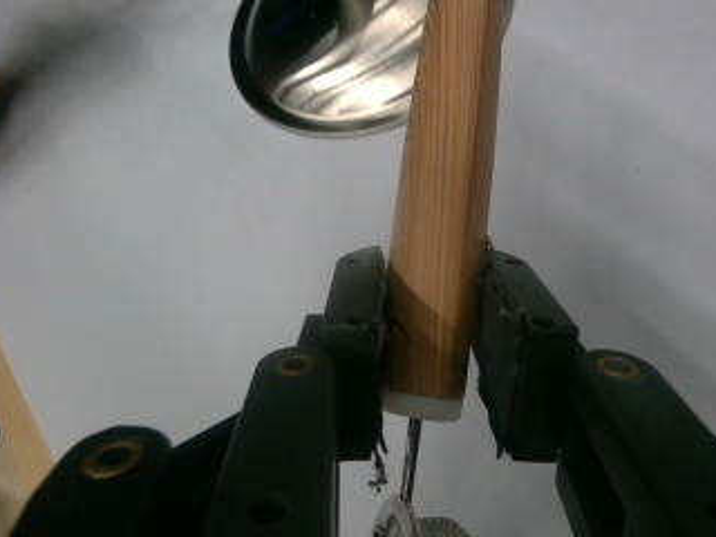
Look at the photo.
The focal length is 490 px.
Is the wooden-handled strainer located at (x=441, y=211) more distant from the camera than 5.1in? Format: JSON
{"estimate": false}

What's the range from the camera to the spot at (x=491, y=318) in inches? Format: JSON
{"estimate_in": 3.5}

How long would a straight line from the spot at (x=513, y=298) to the wooden-handled strainer located at (x=441, y=211) be in inches? Format: JSON
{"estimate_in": 0.9}

Can you tell how far the spot at (x=513, y=394) is from the camera in inches? Format: JSON
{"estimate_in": 3.0}

Distance of the spot at (x=658, y=408) from the lens in inches? Format: JSON
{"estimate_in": 2.4}

I want to know how far the spot at (x=142, y=155) is from the camera. (Unit: inches) Format: JSON
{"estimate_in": 10.3}

Between the spot at (x=153, y=397) and the spot at (x=513, y=298), what's closest to the camera? Format: JSON
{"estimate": "spot at (x=513, y=298)"}

